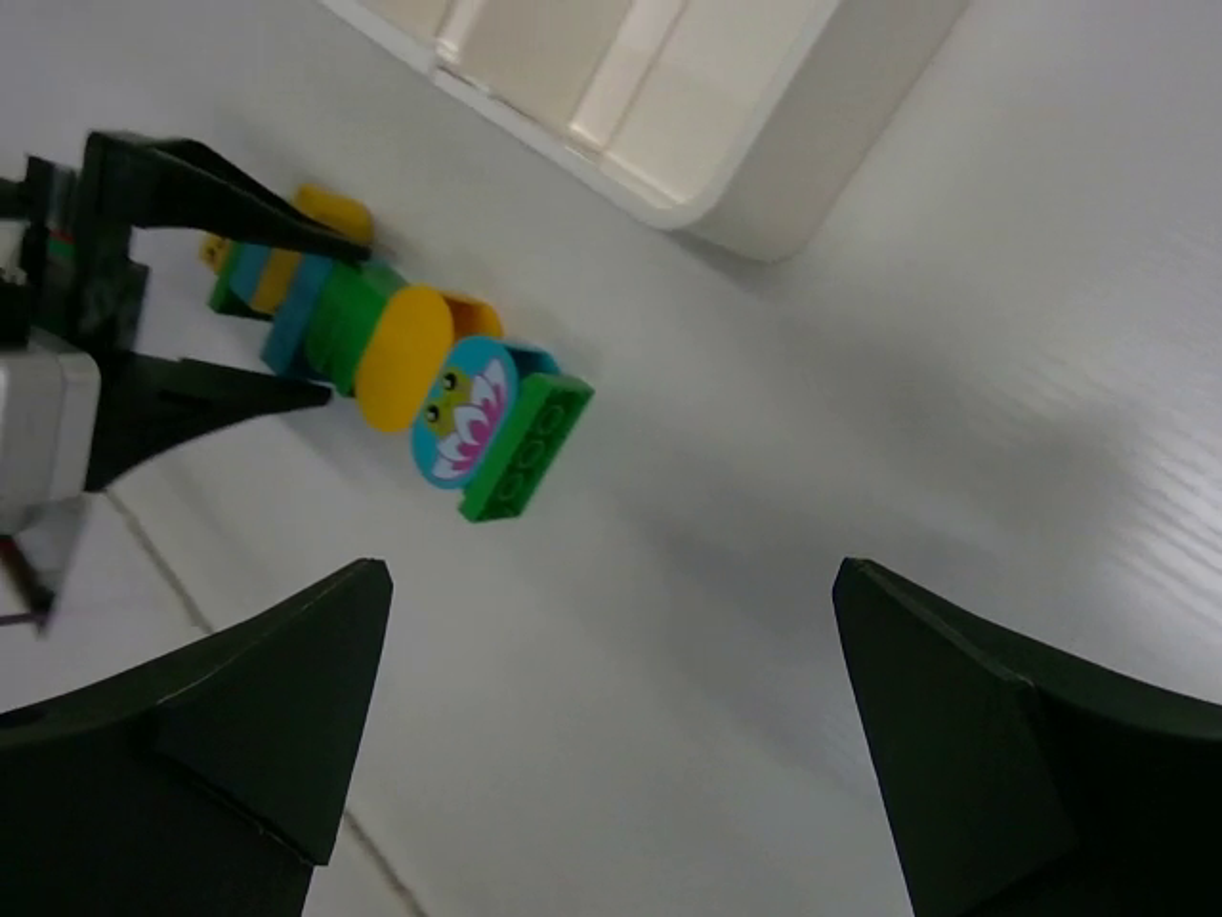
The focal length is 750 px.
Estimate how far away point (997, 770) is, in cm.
8.6
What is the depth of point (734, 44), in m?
0.261
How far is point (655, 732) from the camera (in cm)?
28.0
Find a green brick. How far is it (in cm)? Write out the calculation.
Pixel: (548, 405)
Edge pixels: (480, 520), (564, 377)
Size in the image = √((564 − 480)² + (520 − 377)²) = 166 px
Actual size ≈ 6.5 cm
Distance = focal length × actual size / size in the image = 750 × 6.5 / 166 = 29.4 cm
